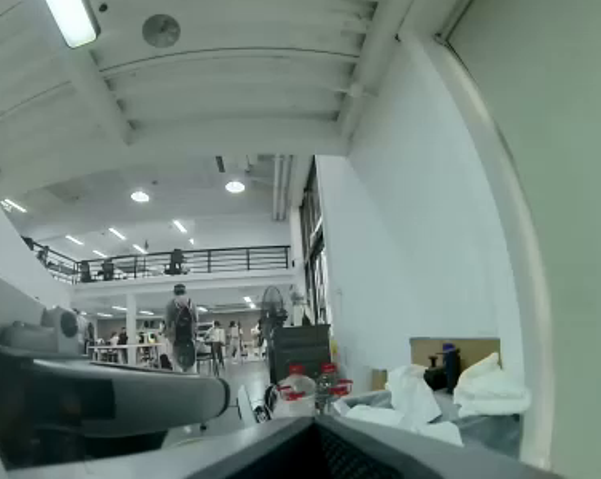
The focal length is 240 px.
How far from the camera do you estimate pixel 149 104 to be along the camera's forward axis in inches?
68.02

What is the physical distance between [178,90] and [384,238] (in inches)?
73.96

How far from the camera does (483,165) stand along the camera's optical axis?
72.2 cm

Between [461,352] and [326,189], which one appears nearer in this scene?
[461,352]

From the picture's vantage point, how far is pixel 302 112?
2.07 m

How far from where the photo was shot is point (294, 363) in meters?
1.72

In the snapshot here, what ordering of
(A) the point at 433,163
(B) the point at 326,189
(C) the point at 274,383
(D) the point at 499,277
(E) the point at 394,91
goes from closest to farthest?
1. (D) the point at 499,277
2. (A) the point at 433,163
3. (E) the point at 394,91
4. (C) the point at 274,383
5. (B) the point at 326,189

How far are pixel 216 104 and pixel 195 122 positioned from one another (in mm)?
267

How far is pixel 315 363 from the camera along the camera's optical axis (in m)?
1.74

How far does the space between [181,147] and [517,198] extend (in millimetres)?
2232

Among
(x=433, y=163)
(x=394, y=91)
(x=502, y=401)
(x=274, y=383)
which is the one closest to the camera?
(x=502, y=401)

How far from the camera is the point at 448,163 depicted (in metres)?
0.93

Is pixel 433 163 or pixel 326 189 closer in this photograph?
pixel 433 163

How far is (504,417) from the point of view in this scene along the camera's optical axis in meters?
0.41

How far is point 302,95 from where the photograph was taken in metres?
1.89

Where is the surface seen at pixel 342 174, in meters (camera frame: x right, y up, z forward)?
(0.413, 0.652, 2.398)

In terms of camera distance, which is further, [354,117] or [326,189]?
[326,189]

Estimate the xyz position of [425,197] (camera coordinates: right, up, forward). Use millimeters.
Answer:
(594, 222, 1087)

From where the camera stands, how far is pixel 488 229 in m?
0.69

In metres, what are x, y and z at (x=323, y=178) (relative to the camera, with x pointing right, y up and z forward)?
(0.299, 0.817, 3.201)

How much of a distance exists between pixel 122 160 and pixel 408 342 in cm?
267.2

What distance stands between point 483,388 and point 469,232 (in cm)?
56.8

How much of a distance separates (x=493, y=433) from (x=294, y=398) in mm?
1091
